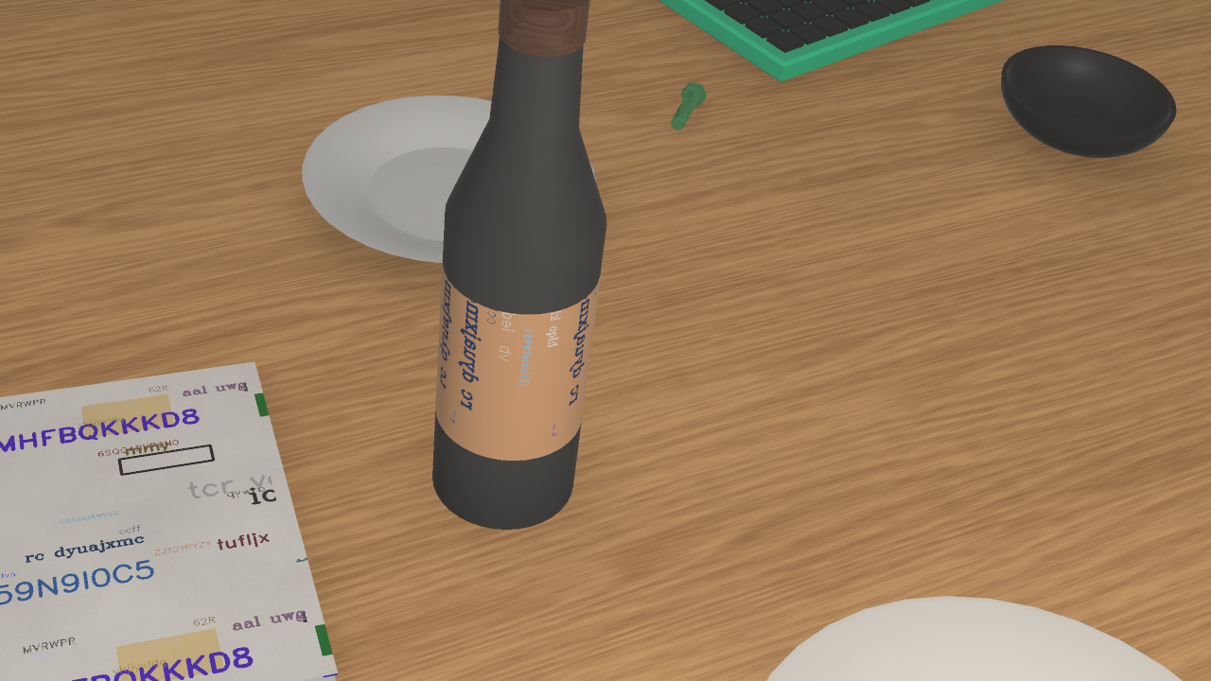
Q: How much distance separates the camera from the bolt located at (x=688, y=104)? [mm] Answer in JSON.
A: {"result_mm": 909}
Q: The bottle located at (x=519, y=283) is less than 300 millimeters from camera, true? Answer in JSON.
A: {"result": false}
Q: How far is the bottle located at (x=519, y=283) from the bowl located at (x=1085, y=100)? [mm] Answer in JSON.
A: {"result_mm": 518}
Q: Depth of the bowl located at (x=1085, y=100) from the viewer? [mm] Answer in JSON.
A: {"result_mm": 966}
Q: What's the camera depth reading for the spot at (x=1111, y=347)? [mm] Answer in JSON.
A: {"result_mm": 795}
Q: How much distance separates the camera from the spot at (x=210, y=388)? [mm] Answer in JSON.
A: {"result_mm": 693}
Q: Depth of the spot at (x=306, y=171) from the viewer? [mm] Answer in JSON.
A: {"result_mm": 811}
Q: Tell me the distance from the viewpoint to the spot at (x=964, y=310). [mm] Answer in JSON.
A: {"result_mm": 805}
